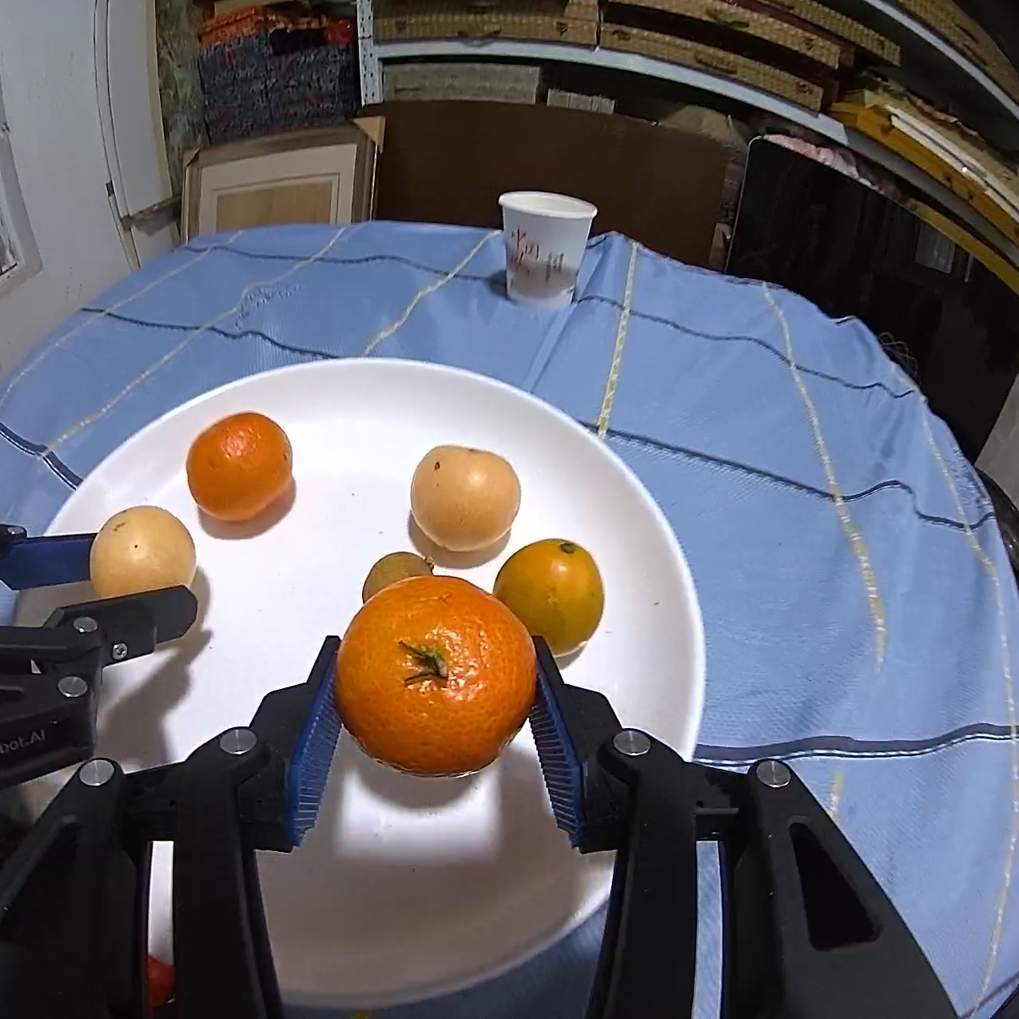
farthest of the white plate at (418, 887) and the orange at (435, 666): white plate
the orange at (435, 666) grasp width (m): 0.042
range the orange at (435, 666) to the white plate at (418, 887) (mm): 80
